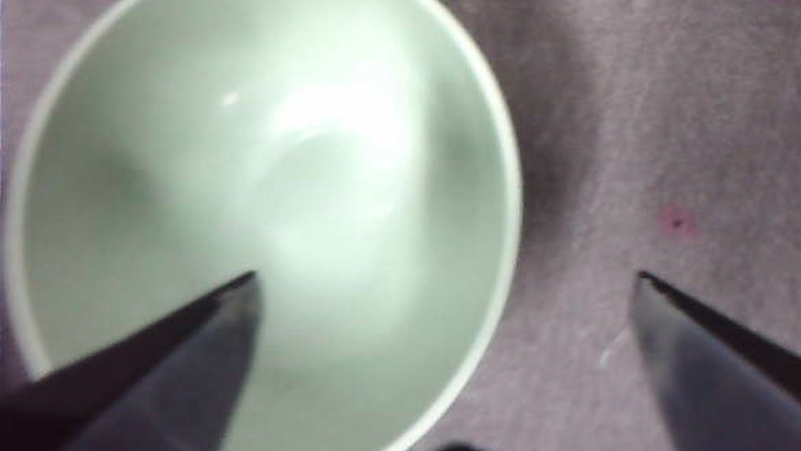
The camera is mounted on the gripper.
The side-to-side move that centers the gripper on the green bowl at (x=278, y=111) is 56 millimeters to the left.
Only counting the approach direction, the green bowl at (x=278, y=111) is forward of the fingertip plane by 83 millimeters.
